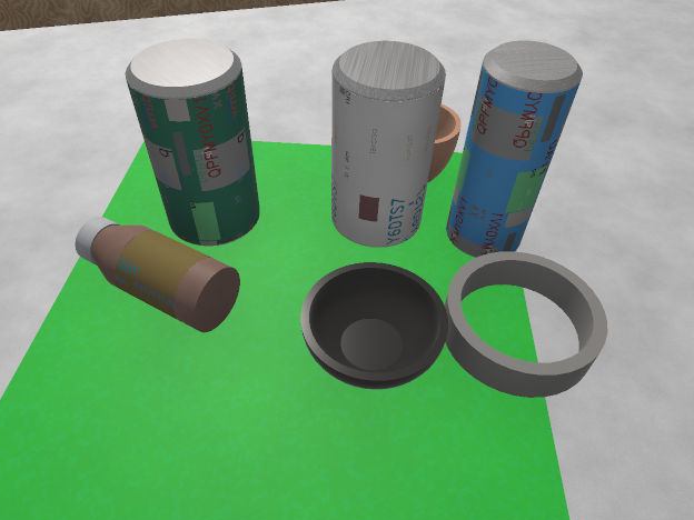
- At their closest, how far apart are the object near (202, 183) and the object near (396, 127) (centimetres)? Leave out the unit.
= 5.3
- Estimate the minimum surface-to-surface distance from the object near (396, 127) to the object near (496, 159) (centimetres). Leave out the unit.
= 1.9
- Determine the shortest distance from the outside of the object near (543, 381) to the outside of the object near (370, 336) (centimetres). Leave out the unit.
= 0.5
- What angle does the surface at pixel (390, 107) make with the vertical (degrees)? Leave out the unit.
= 0
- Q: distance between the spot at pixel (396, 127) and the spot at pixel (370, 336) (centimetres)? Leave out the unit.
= 12.3
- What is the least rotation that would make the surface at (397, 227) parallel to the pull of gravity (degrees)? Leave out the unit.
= 0
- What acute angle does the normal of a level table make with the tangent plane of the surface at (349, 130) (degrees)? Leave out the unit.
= 0
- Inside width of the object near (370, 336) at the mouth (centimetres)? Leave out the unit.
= 7.3
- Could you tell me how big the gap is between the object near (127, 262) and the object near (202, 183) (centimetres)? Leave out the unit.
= 1.8
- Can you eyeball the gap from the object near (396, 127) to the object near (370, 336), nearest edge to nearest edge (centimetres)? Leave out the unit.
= 4.0
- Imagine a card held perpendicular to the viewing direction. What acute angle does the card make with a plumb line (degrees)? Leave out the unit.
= 47
